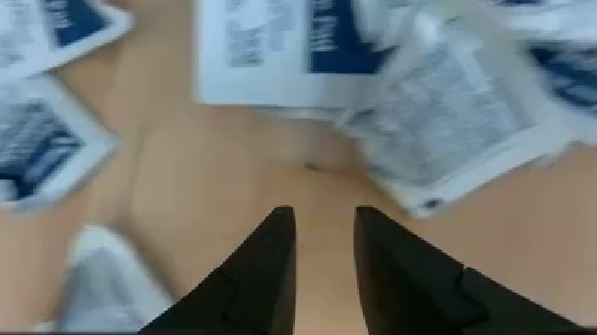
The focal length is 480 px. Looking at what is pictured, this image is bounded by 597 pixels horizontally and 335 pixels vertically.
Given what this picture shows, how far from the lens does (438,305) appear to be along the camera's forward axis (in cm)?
6.5

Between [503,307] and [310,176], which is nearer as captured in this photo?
[503,307]

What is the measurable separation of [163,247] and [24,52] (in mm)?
65

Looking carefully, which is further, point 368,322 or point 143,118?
point 143,118

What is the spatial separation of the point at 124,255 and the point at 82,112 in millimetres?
40

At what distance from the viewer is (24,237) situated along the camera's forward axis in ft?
0.448

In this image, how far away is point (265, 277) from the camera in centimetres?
7.2

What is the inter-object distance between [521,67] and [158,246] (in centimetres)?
10.1

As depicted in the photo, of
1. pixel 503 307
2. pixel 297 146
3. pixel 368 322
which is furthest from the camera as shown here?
pixel 297 146

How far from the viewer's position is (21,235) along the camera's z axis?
0.137 metres

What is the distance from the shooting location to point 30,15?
0.417ft

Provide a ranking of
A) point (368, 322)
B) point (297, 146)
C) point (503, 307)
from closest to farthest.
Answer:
1. point (503, 307)
2. point (368, 322)
3. point (297, 146)

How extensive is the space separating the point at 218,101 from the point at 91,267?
58 mm

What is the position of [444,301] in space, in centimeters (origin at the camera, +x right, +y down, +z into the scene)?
(1.9, 1.8, 6.5)

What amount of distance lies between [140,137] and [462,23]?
0.279 ft

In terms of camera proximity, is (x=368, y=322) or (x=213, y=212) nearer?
(x=368, y=322)

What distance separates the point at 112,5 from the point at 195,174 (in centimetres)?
5.1

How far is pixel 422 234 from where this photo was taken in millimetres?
122

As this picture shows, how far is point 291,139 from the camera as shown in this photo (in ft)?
0.406

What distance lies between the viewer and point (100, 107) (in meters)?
0.130

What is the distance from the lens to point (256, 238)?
0.087 metres

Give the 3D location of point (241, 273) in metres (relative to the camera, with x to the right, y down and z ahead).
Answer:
(-0.009, 0.016, 0.073)

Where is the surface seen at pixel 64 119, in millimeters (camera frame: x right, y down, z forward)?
(-63, -13, 129)
